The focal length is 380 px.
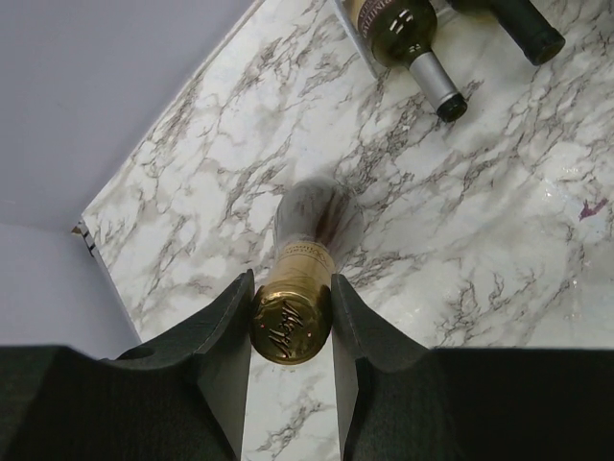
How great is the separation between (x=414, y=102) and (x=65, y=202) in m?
0.566

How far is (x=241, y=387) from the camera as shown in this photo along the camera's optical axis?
0.115 meters

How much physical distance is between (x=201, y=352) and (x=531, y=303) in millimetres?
364

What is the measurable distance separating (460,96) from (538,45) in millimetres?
77

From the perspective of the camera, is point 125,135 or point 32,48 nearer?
point 32,48

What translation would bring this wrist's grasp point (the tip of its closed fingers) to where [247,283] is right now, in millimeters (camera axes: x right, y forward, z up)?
(-15, -18, 2)

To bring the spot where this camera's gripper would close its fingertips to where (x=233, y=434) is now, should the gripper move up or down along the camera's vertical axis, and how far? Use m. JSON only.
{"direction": "down", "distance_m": 0.037}

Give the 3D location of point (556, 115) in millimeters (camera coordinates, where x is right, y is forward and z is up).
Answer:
(244, 368, 118)

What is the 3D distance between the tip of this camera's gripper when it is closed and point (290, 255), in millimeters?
20

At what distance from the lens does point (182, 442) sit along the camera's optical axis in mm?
68

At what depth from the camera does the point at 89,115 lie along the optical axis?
540mm

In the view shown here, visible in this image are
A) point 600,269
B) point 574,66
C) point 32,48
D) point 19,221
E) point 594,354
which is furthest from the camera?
point 19,221

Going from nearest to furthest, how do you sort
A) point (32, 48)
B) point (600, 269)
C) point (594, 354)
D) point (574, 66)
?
point (594, 354) → point (600, 269) → point (574, 66) → point (32, 48)

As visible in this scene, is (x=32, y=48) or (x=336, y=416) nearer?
(x=336, y=416)

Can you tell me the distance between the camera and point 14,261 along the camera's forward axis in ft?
1.745

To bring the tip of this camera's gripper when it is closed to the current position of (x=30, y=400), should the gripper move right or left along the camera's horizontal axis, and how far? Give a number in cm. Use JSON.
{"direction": "left", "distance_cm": 1.9}

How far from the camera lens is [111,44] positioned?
490 mm

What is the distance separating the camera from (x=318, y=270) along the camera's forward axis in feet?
0.508

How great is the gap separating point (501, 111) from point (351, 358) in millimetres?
397

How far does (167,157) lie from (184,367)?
568 mm

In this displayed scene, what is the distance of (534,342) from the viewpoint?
1.137ft

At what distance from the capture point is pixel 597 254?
33.7 centimetres

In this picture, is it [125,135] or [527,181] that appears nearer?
[527,181]

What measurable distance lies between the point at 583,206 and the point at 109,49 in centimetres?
58.3

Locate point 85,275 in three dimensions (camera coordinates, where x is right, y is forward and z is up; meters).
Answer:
(-0.366, 0.608, -0.065)

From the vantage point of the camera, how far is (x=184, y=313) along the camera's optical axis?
51.7cm

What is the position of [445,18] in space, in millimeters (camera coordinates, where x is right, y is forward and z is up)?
(156, 429, 249)
